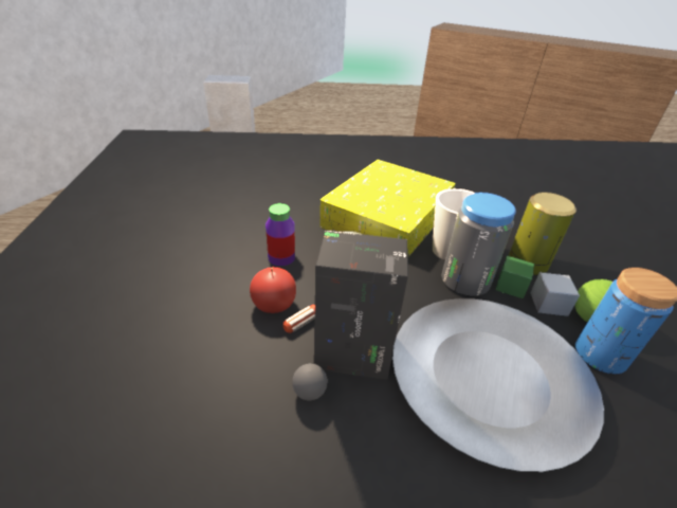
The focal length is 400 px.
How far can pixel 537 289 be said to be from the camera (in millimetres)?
603

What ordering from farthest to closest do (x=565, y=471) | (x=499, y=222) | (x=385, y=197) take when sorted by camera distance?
(x=385, y=197), (x=499, y=222), (x=565, y=471)

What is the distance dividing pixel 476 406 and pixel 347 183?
45.3cm

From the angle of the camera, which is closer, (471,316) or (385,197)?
(471,316)

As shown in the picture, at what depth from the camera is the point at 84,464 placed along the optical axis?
396 millimetres

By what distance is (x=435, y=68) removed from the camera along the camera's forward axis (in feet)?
5.187

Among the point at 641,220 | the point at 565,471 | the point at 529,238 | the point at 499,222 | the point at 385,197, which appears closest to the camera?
the point at 565,471

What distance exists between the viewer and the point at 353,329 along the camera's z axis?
0.444 m

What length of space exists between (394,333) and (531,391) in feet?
0.629

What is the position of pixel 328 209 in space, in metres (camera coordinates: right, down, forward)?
(-0.018, -0.079, 0.711)

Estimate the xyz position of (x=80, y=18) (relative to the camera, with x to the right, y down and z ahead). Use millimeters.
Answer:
(-1440, -1316, 2255)

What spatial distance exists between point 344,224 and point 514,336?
32.4 centimetres

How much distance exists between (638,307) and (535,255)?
0.199 m

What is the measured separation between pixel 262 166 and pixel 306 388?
625mm

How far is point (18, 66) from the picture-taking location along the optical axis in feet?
6.777

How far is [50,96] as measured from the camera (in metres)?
2.242

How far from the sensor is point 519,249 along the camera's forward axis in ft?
2.141

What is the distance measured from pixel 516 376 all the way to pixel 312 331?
264mm

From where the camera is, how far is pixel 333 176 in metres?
0.917

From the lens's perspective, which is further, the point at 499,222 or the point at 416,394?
the point at 499,222

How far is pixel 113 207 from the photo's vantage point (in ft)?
2.515

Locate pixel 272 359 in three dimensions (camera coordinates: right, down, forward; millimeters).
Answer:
(-83, 132, 506)

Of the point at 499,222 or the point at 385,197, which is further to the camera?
the point at 385,197
